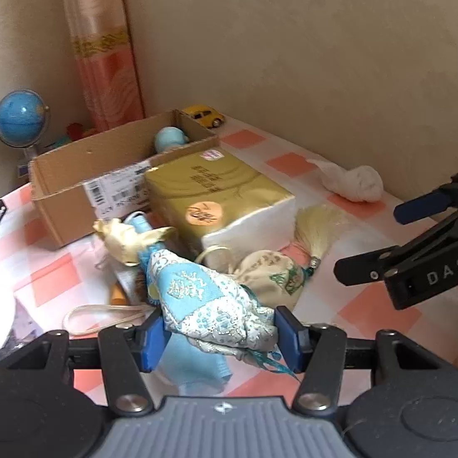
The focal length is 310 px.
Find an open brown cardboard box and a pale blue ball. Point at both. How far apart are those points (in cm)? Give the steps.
Open brown cardboard box: at (68, 179), depth ≈ 40.4 cm
Pale blue ball: at (170, 137), depth ≈ 41.1 cm
Offset in the image plane ≈ 15.9 cm
Depth offset = 41.1 - 40.4 = 0.7 cm
Straight-line distance = √(offset in the image plane² + depth offset²) = √(15.9² + 0.7²) = 15.9 cm
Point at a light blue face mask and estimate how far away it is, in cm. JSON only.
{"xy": [191, 365], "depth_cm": 18.9}
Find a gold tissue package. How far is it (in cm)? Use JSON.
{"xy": [214, 196], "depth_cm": 26.8}
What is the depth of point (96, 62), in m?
0.732
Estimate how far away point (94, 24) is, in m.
0.657
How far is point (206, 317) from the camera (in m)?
0.132
